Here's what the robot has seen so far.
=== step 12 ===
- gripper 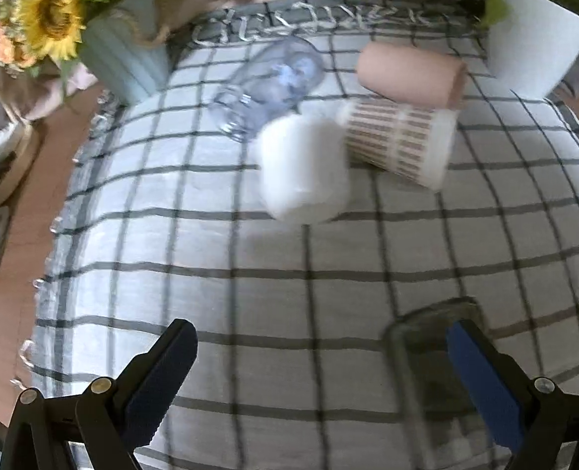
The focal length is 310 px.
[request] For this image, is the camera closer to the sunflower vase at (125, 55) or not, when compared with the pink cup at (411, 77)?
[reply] No
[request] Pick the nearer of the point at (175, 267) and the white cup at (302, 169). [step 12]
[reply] The white cup at (302, 169)
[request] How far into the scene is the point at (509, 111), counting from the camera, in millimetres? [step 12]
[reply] Around 274 millimetres
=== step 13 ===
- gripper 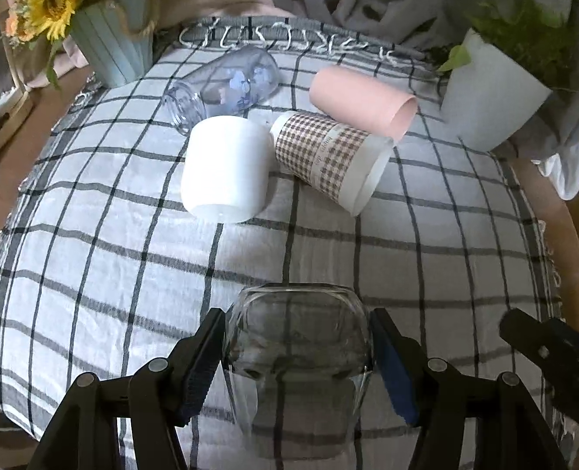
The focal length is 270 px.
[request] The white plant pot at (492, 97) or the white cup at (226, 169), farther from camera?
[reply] The white plant pot
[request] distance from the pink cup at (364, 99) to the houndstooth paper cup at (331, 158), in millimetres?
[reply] Around 95 millimetres
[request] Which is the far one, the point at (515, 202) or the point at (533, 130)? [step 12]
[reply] The point at (533, 130)
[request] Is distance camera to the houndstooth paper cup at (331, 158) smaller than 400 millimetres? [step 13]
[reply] Yes
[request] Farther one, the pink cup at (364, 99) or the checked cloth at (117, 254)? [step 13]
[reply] The pink cup
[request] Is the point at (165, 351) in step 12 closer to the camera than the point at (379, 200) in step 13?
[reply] Yes
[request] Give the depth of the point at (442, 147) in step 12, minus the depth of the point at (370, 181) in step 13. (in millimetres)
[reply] -39 millimetres
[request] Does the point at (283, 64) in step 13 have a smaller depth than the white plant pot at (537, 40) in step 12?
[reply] No
